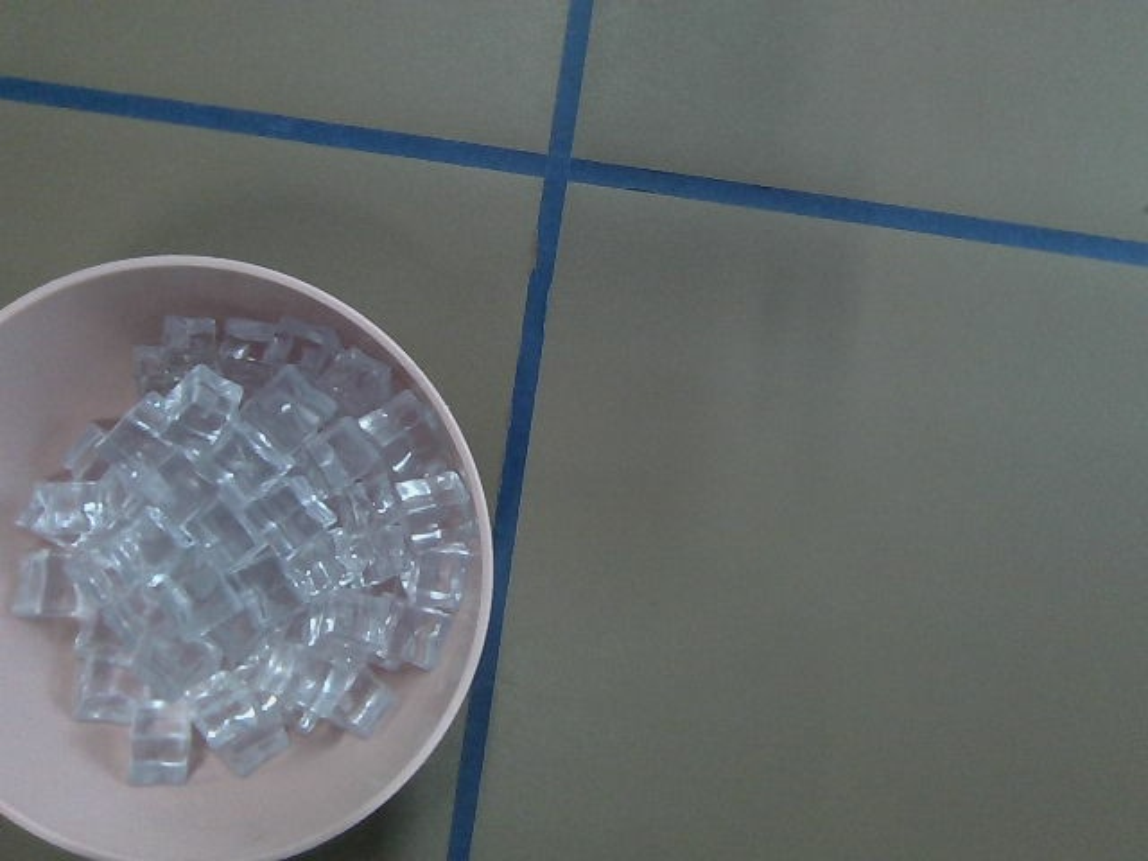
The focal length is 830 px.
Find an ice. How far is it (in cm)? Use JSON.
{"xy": [162, 725], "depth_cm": 31.2}
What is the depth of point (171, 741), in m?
0.311
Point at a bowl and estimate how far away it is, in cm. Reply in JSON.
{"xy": [69, 336], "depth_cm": 29.1}
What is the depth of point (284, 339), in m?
0.314
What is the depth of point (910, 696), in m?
0.370
